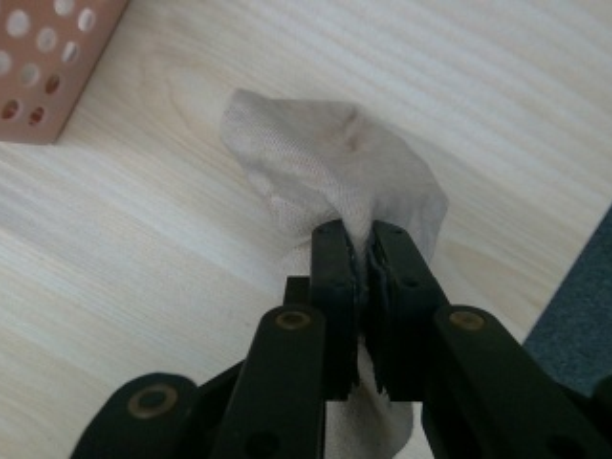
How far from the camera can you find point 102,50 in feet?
0.63

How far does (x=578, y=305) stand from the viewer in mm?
877

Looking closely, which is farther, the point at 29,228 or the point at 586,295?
the point at 586,295

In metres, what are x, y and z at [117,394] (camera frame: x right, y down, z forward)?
(-0.027, 0.023, 0.059)

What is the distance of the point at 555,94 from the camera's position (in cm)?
18.9

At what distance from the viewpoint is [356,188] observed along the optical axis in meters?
0.12

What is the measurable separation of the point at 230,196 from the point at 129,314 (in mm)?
77

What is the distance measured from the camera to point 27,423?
213 mm

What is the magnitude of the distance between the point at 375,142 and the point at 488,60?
2.78 inches

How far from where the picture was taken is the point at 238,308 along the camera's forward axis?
0.667ft

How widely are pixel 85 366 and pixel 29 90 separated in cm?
13.0

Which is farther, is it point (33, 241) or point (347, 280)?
point (33, 241)

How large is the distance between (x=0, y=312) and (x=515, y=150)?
0.857 ft

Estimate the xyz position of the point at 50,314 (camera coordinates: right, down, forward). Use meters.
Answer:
(-0.125, 0.042, 0.207)

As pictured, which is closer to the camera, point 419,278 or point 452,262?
point 419,278

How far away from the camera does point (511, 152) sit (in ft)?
0.63

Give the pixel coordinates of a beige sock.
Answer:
[337,167]

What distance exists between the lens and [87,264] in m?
0.20
